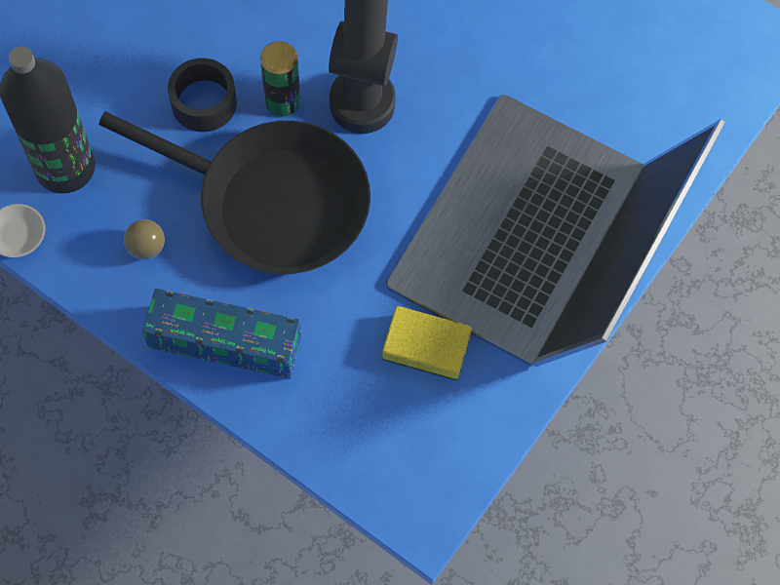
### Say the depth of the laptop at (543, 233). Answer in meters. Answer in JSON.
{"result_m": 2.12}

### what is distance of the box at (222, 332) to the camera
Answer in meters. Answer in JSON.
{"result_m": 1.99}

### How far is the sponge at (426, 343) from where the picture was taken? Answer in meters. Answer in JSON.
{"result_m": 2.03}

### Compare the point at (335, 137) with the point at (760, 139): which one is closer to the camera? Answer in JSON.
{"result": "point at (335, 137)"}

### Give an estimate of the distance between the laptop at (543, 233) and the sponge at (426, 343). Answer in meters. Answer in JSON.
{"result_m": 0.25}

### Between the point at (592, 203) and the point at (701, 231), which is further from where the shot was taken? Answer in JSON.
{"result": "point at (701, 231)"}

### Which is nearer to the camera, would you say: the point at (493, 337) or the point at (253, 502)? Answer in JSON.
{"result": "point at (493, 337)"}

